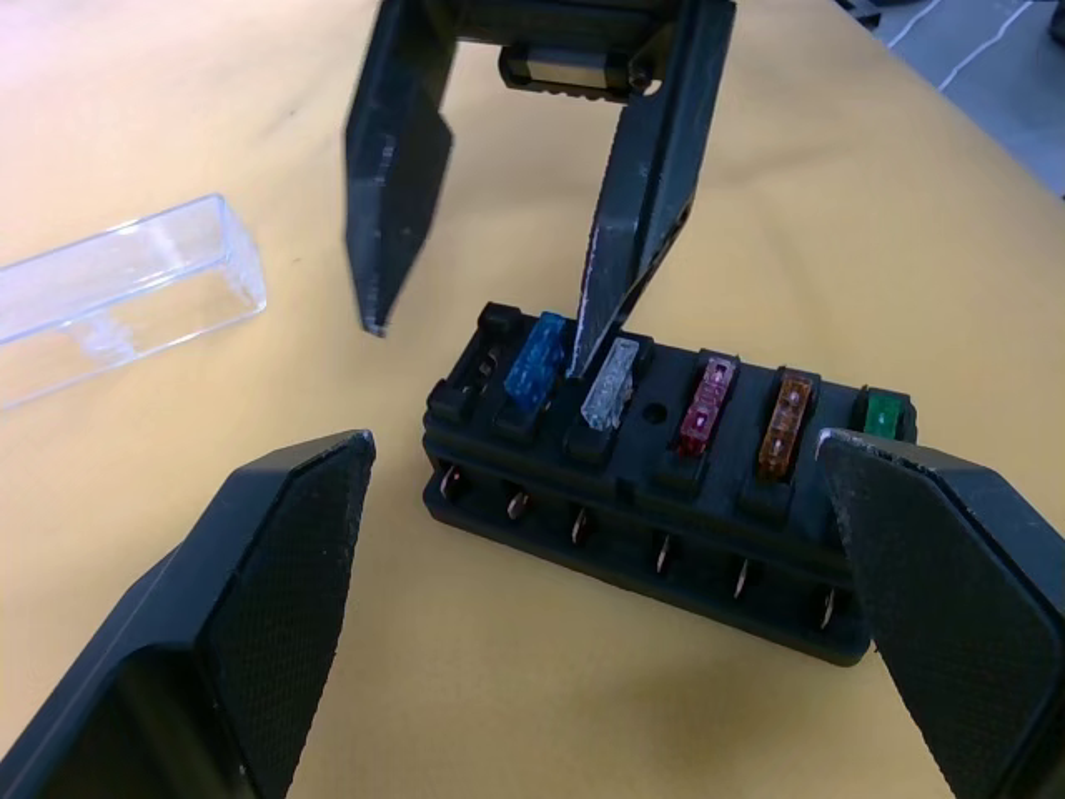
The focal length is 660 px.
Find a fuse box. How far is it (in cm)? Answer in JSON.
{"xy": [659, 475], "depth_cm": 11.9}
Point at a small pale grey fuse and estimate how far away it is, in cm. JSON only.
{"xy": [611, 390], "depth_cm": 12.7}
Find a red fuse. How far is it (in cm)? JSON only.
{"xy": [716, 382], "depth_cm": 12.6}
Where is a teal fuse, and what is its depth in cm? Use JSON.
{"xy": [530, 378], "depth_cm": 13.0}
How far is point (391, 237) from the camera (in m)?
0.142
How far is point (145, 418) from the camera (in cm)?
17.8
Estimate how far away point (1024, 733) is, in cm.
6.1
